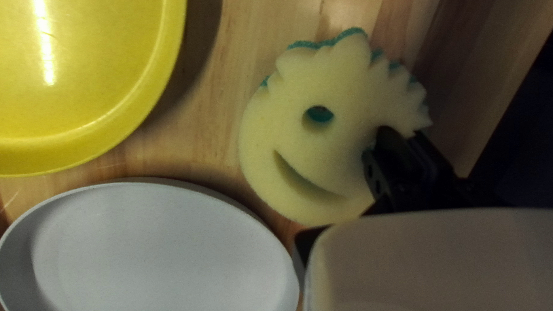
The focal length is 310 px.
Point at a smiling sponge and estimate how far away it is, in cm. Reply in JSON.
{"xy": [337, 92], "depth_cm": 13.9}
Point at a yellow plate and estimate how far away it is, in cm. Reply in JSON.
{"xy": [89, 50], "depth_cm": 18.5}
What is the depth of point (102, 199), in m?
0.239
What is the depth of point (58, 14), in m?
0.175
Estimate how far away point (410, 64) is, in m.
0.205
